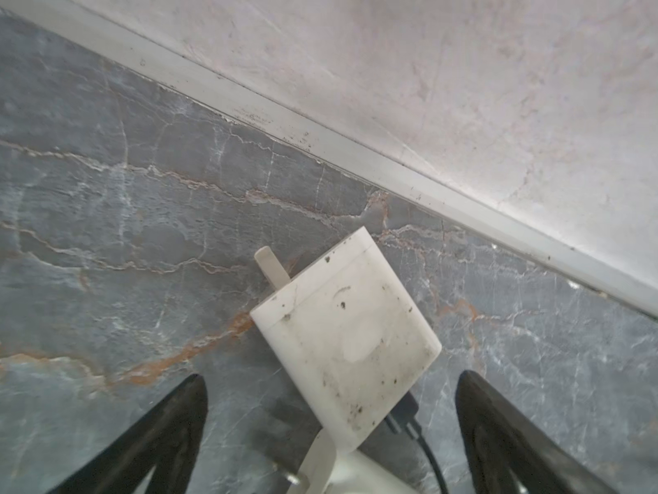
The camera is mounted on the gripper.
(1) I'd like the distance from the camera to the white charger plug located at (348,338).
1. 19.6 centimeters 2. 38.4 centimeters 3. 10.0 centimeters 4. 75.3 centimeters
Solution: 3
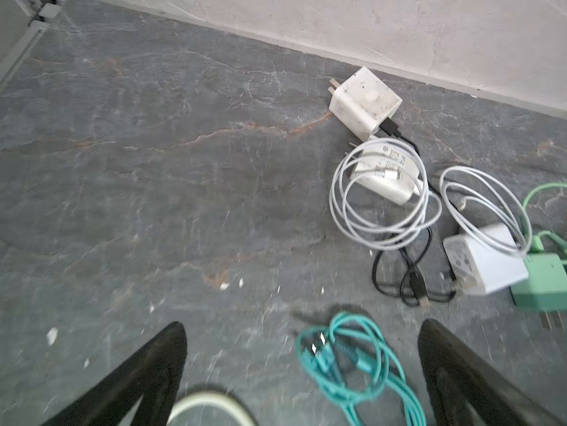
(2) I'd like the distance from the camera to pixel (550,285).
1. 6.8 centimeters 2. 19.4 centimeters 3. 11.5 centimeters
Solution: 2
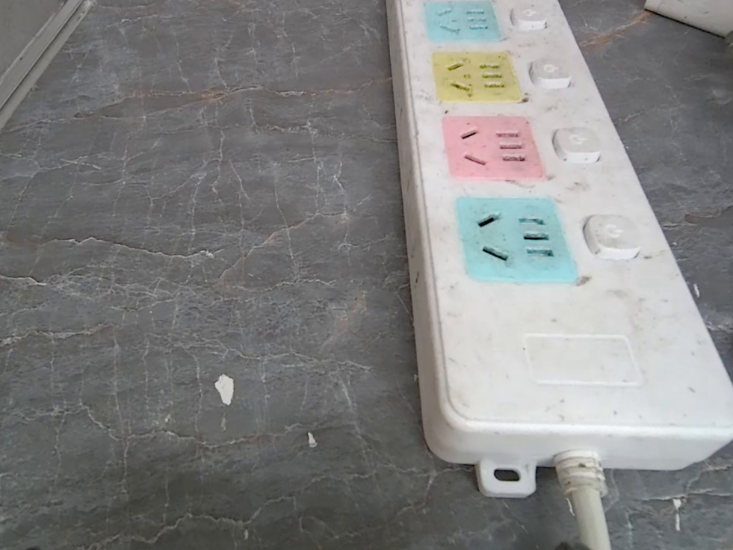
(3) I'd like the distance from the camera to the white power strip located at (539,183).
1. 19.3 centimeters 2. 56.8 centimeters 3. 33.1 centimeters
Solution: 1
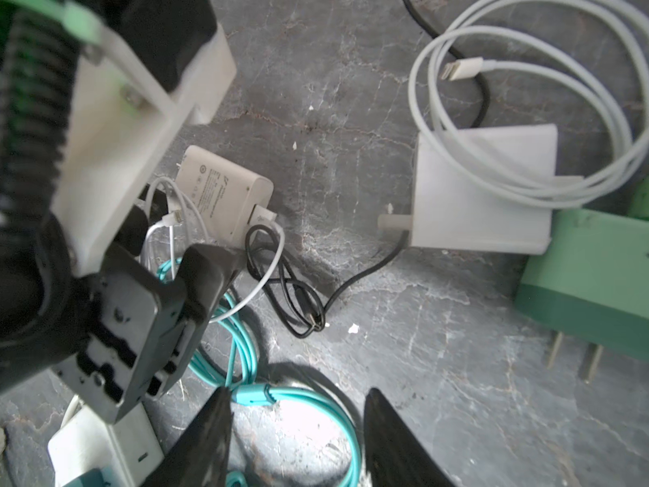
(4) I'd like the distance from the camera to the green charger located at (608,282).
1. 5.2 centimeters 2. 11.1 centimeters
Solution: 2
